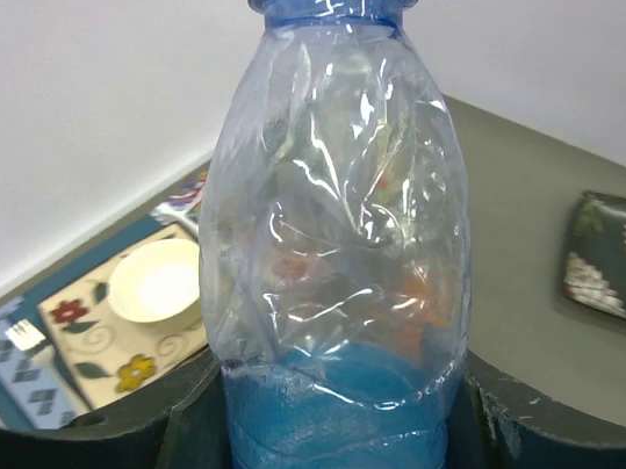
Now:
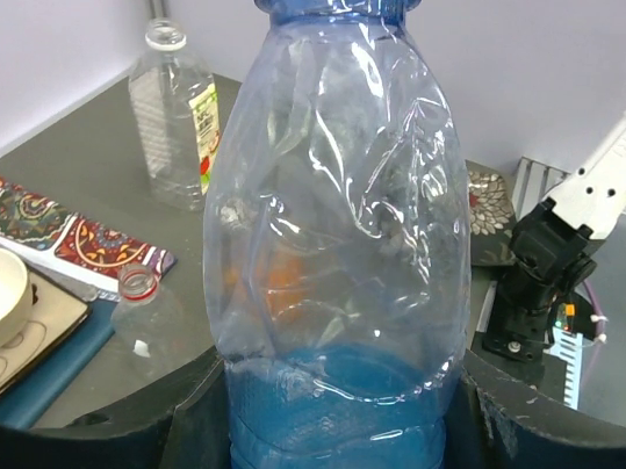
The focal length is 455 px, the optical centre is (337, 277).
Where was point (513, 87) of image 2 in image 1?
out of view
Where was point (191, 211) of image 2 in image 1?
hidden
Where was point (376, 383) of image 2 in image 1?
moved
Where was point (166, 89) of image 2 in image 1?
hidden
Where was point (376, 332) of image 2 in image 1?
moved
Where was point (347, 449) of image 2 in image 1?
moved
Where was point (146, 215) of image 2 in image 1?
hidden
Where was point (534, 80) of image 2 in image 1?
out of view
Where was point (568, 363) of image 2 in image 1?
out of view
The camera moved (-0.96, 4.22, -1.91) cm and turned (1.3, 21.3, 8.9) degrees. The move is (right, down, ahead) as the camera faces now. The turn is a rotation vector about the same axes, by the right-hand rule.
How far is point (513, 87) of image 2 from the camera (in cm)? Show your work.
Match in image 1: out of view, so can't triangulate
Estimated depth ~ 70.9 cm
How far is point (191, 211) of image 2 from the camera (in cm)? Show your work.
Match in image 1: hidden, so can't triangulate
Estimated depth ~ 62.3 cm
